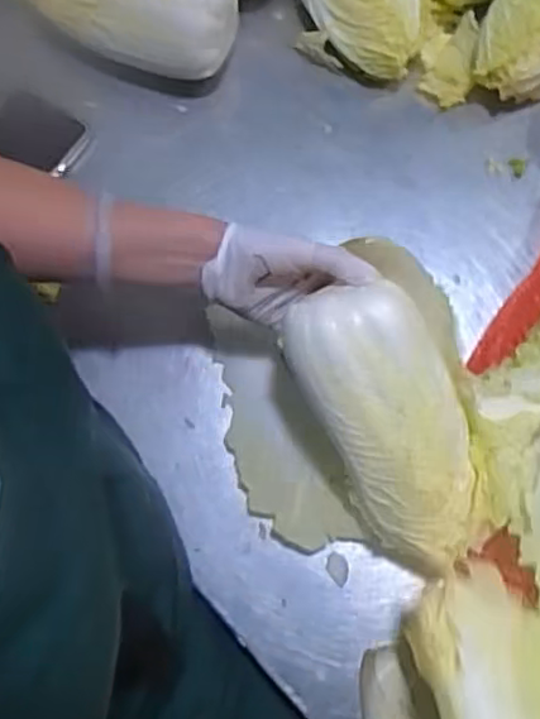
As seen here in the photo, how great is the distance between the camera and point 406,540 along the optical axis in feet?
1.734

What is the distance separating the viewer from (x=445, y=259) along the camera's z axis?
648mm

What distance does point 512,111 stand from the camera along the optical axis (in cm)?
67.5

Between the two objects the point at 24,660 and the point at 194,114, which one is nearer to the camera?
the point at 24,660

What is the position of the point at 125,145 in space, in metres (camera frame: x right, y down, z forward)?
(-0.132, -0.199, 0.704)

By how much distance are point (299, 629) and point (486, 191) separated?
1.299 ft

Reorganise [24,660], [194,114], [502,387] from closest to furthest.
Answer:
[24,660] → [502,387] → [194,114]

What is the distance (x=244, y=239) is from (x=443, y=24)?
13.30 inches

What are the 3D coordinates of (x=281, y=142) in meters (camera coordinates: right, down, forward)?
(0.012, -0.199, 0.683)

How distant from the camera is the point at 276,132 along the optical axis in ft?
2.246

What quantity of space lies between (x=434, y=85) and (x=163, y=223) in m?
0.313

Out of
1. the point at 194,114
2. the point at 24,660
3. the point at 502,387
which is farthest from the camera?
the point at 194,114

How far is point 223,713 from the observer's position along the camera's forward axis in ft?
1.944

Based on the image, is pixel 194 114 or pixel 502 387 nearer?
pixel 502 387

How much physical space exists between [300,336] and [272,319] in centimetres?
6.1

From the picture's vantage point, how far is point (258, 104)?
27.24 inches

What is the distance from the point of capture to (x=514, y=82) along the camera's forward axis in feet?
2.098

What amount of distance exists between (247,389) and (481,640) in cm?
25.3

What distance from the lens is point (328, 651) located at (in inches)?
22.72

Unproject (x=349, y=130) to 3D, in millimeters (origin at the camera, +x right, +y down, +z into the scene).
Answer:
(73, -208, 677)

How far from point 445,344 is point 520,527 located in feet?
0.493

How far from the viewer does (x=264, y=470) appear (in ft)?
1.973
